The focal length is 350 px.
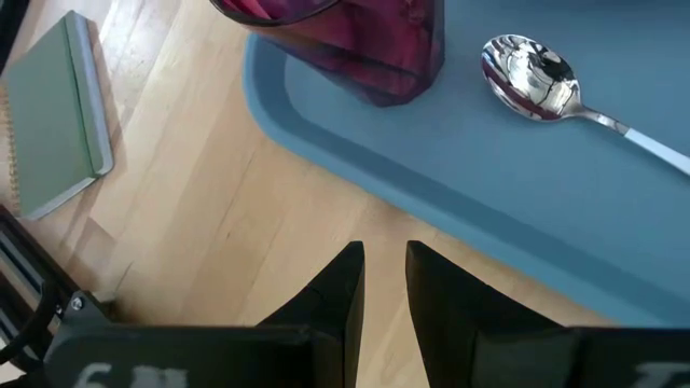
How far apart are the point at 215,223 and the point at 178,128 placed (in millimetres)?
97

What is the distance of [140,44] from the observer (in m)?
0.338

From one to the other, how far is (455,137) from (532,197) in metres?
0.053

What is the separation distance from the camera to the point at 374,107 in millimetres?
218

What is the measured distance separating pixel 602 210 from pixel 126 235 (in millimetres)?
359

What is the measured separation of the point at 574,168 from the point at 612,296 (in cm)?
6.4

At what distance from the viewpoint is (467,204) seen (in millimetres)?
192

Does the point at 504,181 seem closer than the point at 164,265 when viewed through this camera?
Yes

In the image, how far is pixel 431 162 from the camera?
207mm

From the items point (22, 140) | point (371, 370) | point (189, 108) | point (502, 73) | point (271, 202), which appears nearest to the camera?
point (502, 73)

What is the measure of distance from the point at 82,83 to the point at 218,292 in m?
0.273

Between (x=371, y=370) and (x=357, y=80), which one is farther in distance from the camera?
(x=371, y=370)

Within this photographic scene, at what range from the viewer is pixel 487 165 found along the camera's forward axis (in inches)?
7.69

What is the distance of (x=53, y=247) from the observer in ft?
1.171

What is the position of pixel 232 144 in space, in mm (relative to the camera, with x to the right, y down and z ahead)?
(-91, -41, 275)

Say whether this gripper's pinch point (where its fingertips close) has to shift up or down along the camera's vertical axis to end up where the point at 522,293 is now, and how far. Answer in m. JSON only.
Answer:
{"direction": "down", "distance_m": 0.031}

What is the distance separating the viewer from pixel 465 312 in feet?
0.207

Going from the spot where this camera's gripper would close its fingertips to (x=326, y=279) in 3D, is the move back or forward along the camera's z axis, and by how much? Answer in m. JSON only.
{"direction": "back", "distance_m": 0.032}

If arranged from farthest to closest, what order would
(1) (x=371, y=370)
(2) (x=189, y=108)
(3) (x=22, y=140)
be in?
(3) (x=22, y=140), (2) (x=189, y=108), (1) (x=371, y=370)

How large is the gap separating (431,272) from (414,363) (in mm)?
143

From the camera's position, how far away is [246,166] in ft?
0.874

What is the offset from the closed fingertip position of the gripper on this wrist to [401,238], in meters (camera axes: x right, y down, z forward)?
(0.022, 0.006, 0.098)

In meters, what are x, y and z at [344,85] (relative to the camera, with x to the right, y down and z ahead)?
(-0.002, -0.056, 0.174)

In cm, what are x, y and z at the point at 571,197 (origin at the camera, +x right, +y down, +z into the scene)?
(11.5, 0.0, 17.7)

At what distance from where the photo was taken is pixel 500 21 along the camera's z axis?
197 millimetres

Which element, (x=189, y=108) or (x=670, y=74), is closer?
(x=670, y=74)

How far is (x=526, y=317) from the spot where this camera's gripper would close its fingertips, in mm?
52
